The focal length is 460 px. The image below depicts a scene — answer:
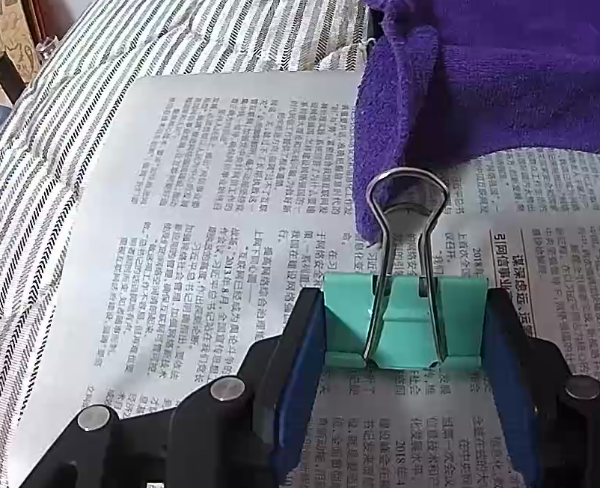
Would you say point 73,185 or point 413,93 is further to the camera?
point 73,185

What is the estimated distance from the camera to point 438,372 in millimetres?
114

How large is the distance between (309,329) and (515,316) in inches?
1.80

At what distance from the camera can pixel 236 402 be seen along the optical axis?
78mm

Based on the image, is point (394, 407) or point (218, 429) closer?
point (218, 429)

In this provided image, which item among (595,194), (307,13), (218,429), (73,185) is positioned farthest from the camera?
(307,13)

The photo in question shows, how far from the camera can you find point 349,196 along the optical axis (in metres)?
0.148

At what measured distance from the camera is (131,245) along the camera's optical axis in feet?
0.496

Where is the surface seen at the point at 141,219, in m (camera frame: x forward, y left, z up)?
(0.155, 0.056, 0.007)

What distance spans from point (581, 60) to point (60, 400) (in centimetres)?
19.9

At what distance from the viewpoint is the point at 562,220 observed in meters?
0.129

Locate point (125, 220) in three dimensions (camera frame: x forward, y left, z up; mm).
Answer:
(156, 63, 7)

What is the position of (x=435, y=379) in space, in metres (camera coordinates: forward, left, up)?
(0.114, -0.034, -0.036)

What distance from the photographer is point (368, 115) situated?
0.124m

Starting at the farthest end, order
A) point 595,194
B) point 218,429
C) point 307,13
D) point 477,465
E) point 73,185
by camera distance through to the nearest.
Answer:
point 307,13 > point 73,185 > point 595,194 > point 477,465 > point 218,429

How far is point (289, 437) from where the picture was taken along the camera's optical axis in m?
0.077

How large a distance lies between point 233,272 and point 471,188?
0.266 feet

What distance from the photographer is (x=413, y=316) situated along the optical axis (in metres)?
0.109

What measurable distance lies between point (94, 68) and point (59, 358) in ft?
0.530

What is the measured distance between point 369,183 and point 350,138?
5.2cm

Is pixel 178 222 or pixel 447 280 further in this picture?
pixel 178 222

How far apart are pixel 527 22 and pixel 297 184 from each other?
0.448 feet

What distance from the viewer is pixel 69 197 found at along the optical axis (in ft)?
0.576
